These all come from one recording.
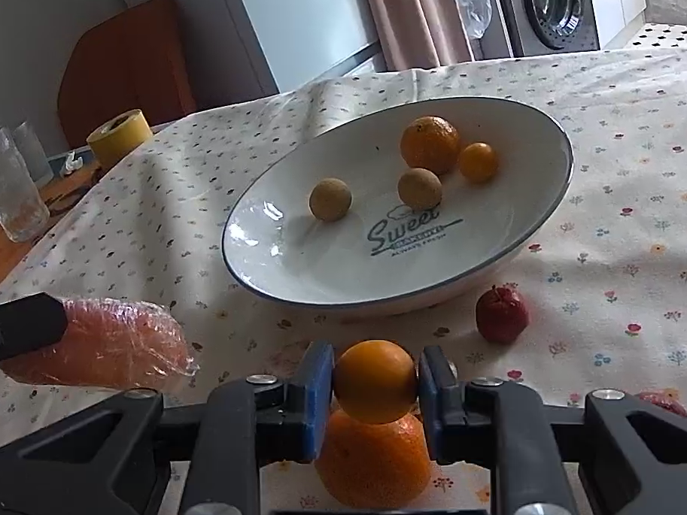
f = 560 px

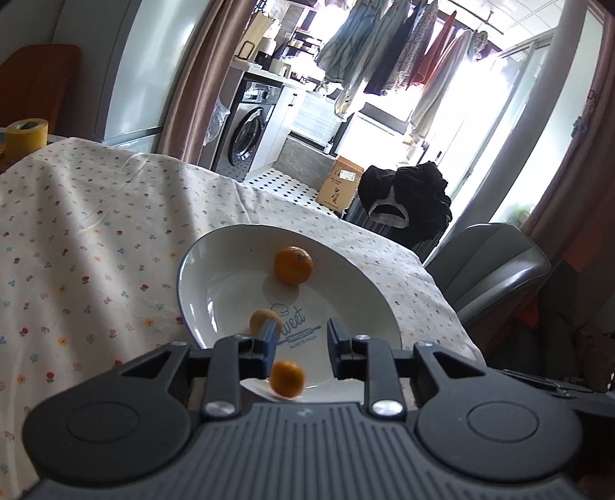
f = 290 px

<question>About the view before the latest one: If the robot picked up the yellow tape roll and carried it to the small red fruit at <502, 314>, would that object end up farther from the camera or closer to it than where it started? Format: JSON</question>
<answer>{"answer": "closer"}</answer>
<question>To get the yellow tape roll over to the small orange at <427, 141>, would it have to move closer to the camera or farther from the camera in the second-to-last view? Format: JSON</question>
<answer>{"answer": "closer"}</answer>
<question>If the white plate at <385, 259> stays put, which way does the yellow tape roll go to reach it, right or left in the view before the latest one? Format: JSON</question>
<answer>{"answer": "right"}</answer>
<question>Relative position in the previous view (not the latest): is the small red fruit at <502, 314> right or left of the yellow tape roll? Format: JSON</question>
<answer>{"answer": "right"}</answer>
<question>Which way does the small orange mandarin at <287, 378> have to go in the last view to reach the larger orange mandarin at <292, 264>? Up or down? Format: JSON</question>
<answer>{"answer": "up"}</answer>
